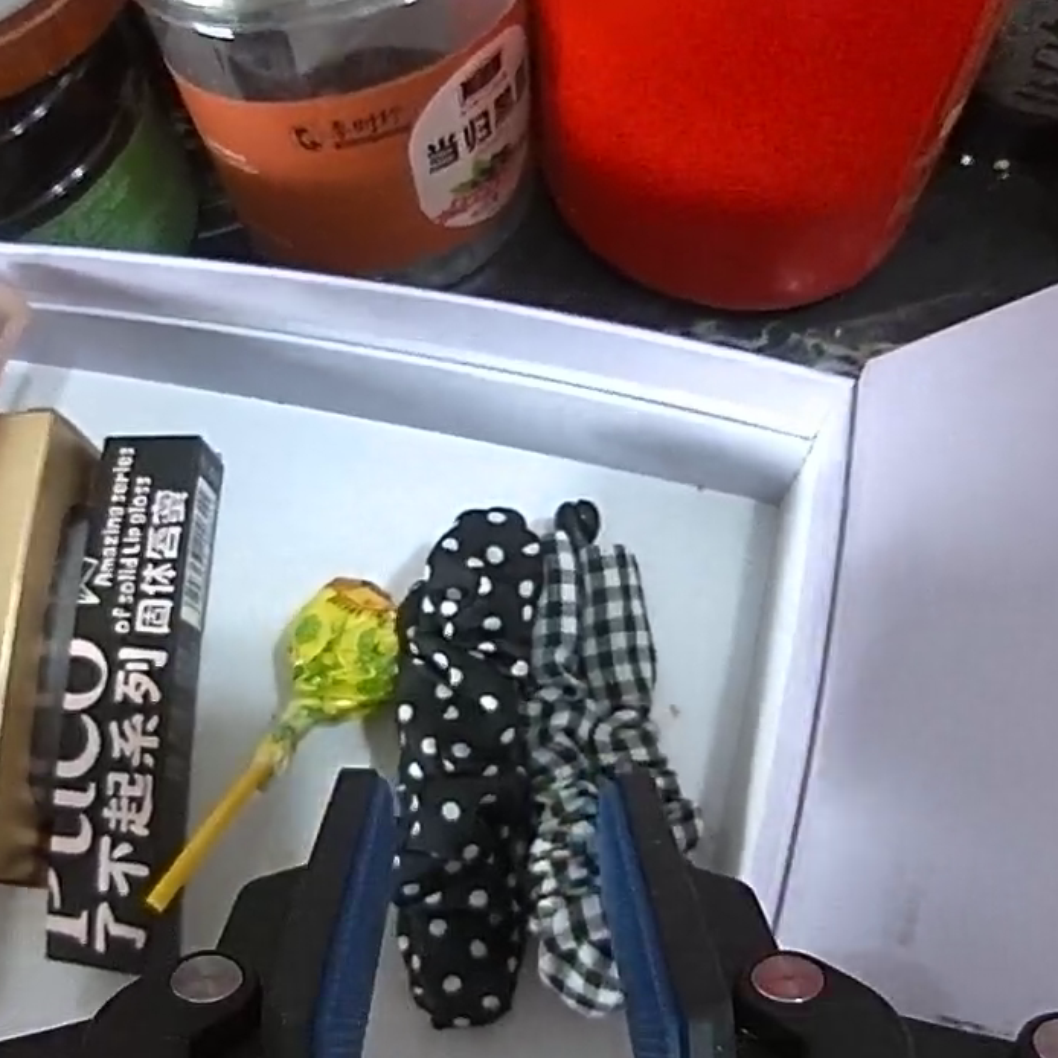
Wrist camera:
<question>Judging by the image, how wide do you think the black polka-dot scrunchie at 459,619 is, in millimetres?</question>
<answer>~23 millimetres.</answer>
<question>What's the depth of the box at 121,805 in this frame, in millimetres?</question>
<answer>~176 millimetres.</answer>
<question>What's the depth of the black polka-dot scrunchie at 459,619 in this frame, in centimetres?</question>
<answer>~17.2 centimetres.</answer>
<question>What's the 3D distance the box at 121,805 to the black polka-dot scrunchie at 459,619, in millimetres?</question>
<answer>~80 millimetres.</answer>
